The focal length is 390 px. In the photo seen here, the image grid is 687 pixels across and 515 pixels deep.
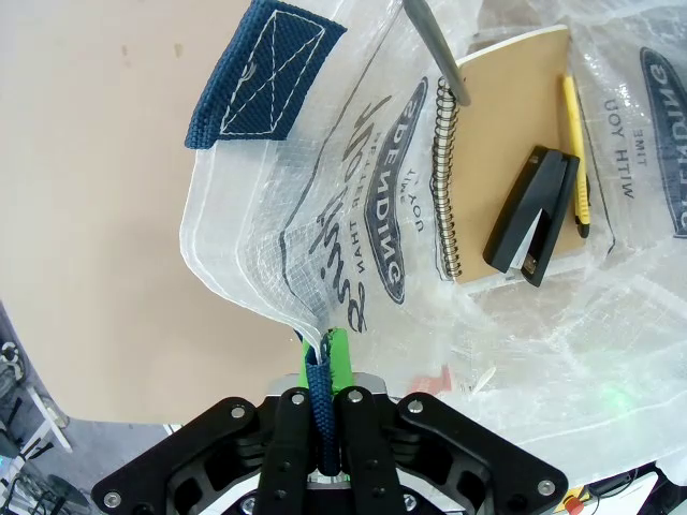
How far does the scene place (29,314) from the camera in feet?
1.21

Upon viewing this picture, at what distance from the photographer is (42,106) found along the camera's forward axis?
11.56 inches

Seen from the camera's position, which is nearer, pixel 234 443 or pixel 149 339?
pixel 234 443

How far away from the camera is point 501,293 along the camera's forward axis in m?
0.29

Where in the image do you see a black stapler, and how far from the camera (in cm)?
(534,215), 25.5 cm

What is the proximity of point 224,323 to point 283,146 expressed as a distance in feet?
0.94

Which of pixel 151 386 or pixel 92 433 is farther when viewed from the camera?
pixel 92 433

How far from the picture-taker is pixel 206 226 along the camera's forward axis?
11.2cm

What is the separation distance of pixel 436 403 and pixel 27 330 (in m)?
0.50

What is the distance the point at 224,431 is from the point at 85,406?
45.2 centimetres

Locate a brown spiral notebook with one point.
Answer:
[505, 141]

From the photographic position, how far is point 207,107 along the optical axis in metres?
0.09

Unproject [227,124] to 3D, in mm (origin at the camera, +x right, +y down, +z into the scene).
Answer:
(-28, -36, 94)

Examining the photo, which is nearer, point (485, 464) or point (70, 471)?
point (485, 464)

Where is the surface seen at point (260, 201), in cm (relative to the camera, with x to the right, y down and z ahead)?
(-2.4, -2.0, 12.1)

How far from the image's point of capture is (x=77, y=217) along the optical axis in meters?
0.33

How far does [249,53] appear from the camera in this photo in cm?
8.6

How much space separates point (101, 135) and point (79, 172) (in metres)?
0.04

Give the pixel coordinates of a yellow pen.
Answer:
(574, 141)

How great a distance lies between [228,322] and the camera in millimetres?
371
